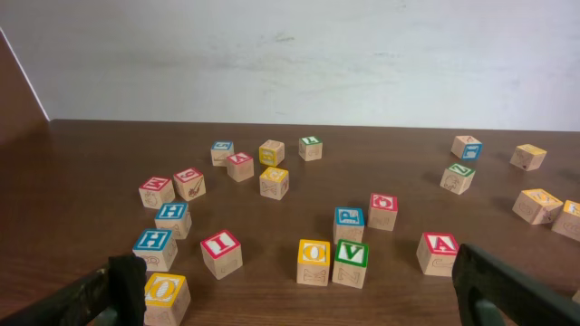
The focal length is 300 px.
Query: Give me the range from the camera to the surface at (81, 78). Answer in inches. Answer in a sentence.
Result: From where the picture was taken, the surface at (81, 78) is about 23.3 in away.
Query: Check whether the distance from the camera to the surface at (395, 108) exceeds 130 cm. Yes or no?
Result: no
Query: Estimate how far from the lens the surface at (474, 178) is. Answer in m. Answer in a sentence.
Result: Measured from the camera, the surface at (474, 178) is 0.450 m away.
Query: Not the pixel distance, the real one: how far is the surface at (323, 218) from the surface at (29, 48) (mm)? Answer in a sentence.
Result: Going straight from the surface at (323, 218) to the surface at (29, 48) covers 651 mm.
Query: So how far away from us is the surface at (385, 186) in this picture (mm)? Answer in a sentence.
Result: The distance between the lens and the surface at (385, 186) is 431 mm.
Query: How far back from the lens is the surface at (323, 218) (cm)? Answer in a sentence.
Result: Along the camera's viewing axis, the surface at (323, 218) is 36.8 cm out.
